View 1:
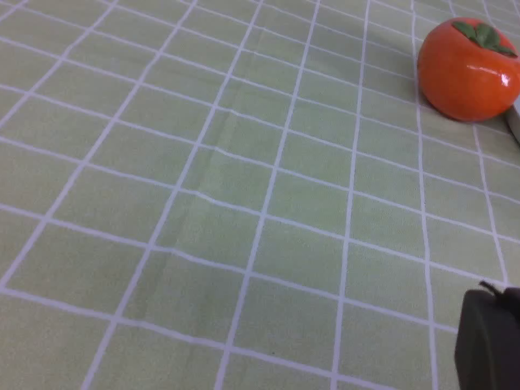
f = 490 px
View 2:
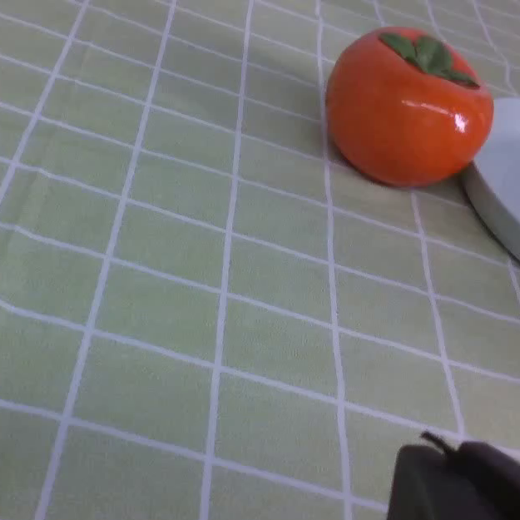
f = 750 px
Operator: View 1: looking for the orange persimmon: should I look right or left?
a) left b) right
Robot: b)
